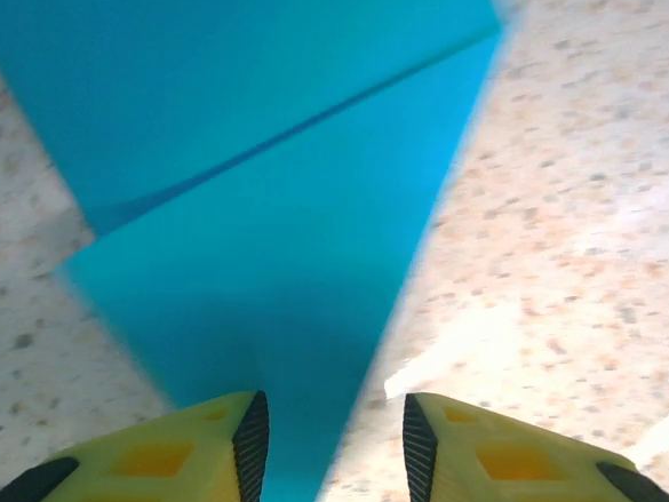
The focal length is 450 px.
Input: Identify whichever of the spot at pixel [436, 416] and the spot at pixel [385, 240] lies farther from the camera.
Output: the spot at pixel [385, 240]
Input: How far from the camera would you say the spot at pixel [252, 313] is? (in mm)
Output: about 109 mm
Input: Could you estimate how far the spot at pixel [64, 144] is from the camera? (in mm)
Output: about 104 mm
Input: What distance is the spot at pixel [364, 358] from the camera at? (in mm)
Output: about 116 mm
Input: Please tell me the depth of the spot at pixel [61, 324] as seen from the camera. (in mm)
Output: about 104 mm
